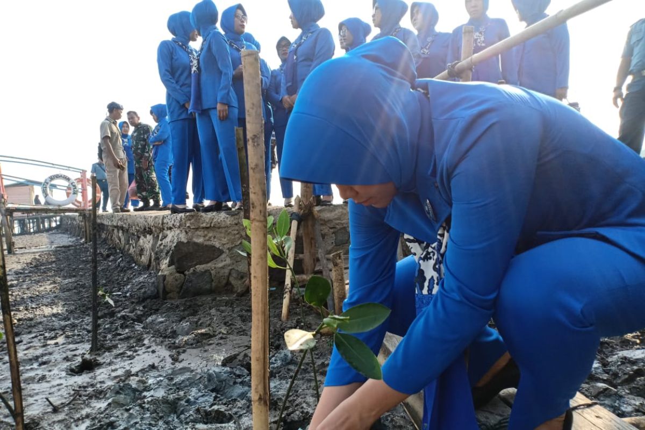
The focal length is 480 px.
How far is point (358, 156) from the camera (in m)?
1.42
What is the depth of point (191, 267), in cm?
337.1
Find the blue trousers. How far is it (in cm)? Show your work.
Location: (219, 156)
Edge pixels: (214, 108), (224, 201)
Size in the image = √((224 - 214)² + (201 - 108)²) = 94 px
Actual size ≈ 68.9 cm
Distance from the camera = focal length × actual size / size in the image = 480 × 68.9 / 94 = 351.8 cm
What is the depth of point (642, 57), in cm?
340.2
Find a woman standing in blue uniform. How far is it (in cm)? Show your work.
Location: (178, 109)
Edge pixels: (176, 15), (186, 212)
Size in the image = √((186 - 176)² + (212 - 15)²) = 197 px
Actual size ≈ 156.9 cm
Distance from the camera = focal length × actual size / size in the image = 480 × 156.9 / 197 = 382.3 cm
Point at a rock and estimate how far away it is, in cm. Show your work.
Location: (193, 255)
Edge pixels: (170, 259), (223, 251)
Size in the image = √((223 - 170)² + (259 - 251)²) = 54 px
Actual size ≈ 37.7 cm
Distance from the camera = focal length × actual size / size in the image = 480 × 37.7 / 54 = 335.1 cm
